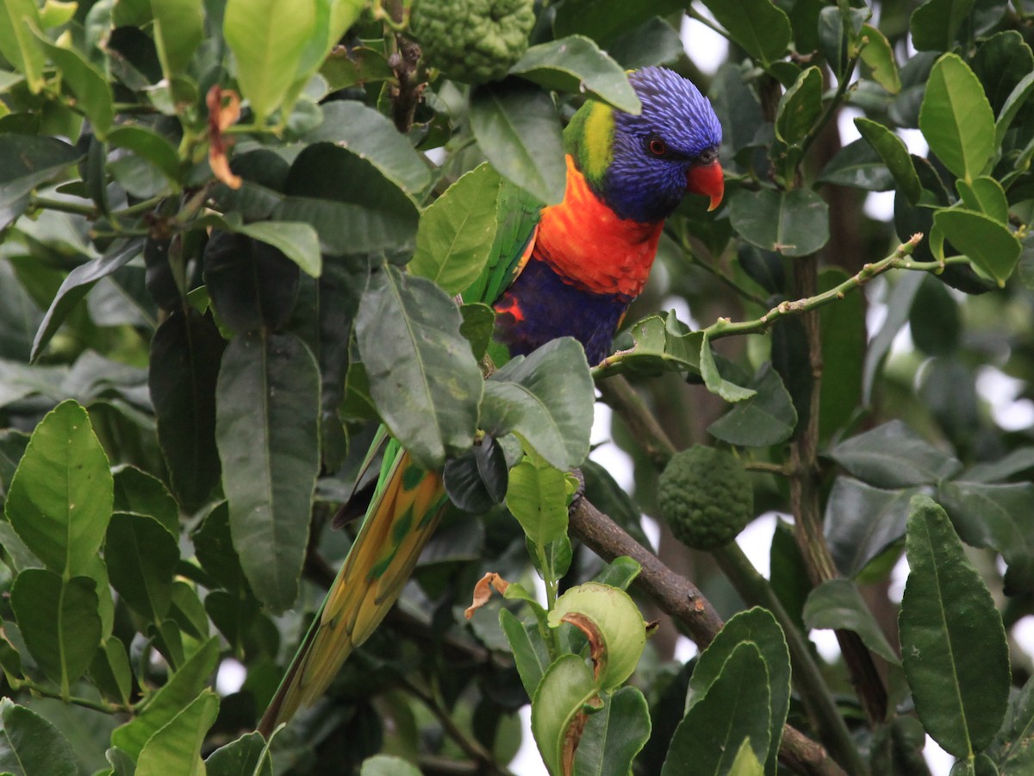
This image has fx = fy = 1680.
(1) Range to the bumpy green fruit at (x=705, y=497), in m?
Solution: Measured from the camera, the bumpy green fruit at (x=705, y=497) is 0.581 metres away.
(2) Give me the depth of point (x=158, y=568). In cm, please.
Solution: Seen from the camera, point (x=158, y=568) lies at a depth of 53.2 centimetres.
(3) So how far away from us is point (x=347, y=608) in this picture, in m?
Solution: The range from the camera to point (x=347, y=608) is 0.612 metres.
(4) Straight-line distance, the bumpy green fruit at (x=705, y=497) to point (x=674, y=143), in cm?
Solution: distance from the bumpy green fruit at (x=705, y=497) to point (x=674, y=143) is roughly 17.7 centimetres
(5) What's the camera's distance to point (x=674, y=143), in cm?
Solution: In this image, the depth of point (x=674, y=143) is roughly 69.2 centimetres.
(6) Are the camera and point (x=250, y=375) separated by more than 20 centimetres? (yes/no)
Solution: Yes
